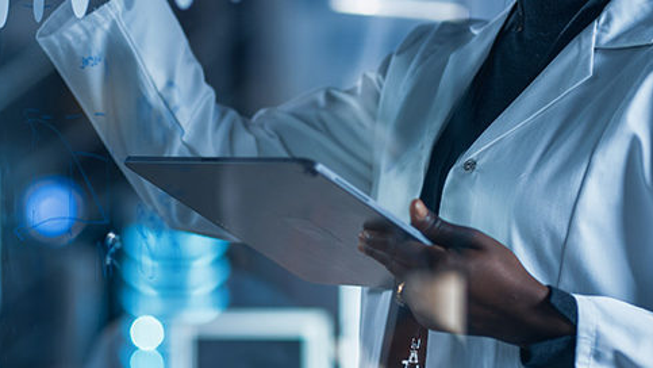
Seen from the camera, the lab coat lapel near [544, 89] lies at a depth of 0.925 m.
